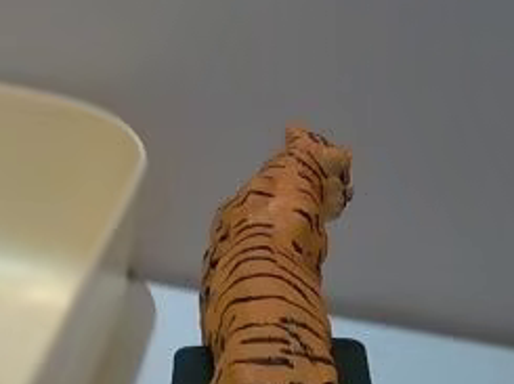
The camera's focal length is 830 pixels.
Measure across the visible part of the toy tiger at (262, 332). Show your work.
True size: about 2.7 cm
Opposite edges: (201, 331), (331, 335)
Size in the image = sqrt((331 - 201)^2 + (335 - 331)^2) = 130 px
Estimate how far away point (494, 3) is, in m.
0.322
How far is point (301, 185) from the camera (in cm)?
18.7
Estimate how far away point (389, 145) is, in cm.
35.3
